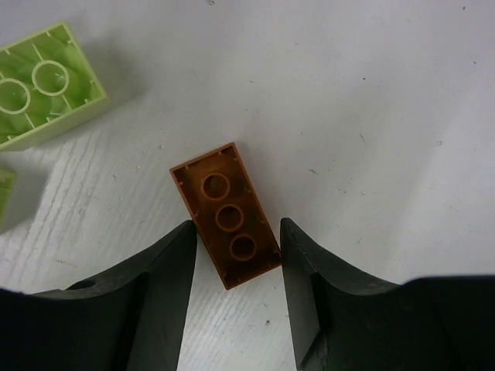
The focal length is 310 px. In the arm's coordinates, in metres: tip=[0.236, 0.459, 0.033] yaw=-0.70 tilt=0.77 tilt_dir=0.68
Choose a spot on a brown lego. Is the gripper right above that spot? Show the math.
Brown lego: pixel (228, 217)
Spot straight below the gripper: (238, 227)
Error right in the image ~ -0.005 m
Error up in the image ~ 0.006 m
Image right, in the arm's axes = (cos(yaw), sin(yaw)) = (cos(-0.70), sin(-0.70)) = (0.765, -0.644)
Image up, in the arm's axes = (-sin(yaw), cos(yaw)) = (0.644, 0.765)
Move = error right * image right + error up * image up = -0.005 * (0.765, -0.644) + 0.006 * (0.644, 0.765) = (0.000, 0.008) m
New position = tip + move = (0.236, 0.459) + (0.000, 0.008) = (0.236, 0.467) m
Distance to move = sqrt(0.000**2 + 0.008**2) = 0.008 m
Lined up (within 0.02 m)? 0.008 < 0.02, so yes
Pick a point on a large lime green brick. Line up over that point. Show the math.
Large lime green brick: pixel (42, 86)
Spot straight below the gripper: (238, 227)
Error right in the image ~ -0.076 m
Error up in the image ~ 0.063 m
Image right, in the arm's axes = (cos(yaw), sin(yaw)) = (cos(-0.70), sin(-0.70)) = (0.765, -0.644)
Image up, in the arm's axes = (-sin(yaw), cos(yaw)) = (0.644, 0.765)
Move = error right * image right + error up * image up = -0.076 * (0.765, -0.644) + 0.063 * (0.644, 0.765) = (-0.018, 0.097) m
New position = tip + move = (0.236, 0.459) + (-0.018, 0.097) = (0.218, 0.556) m
Distance to move = sqrt((-0.018)**2 + 0.097**2) = 0.099 m
Lined up before the move (within 0.02 m)? 0.099 >= 0.02, so no
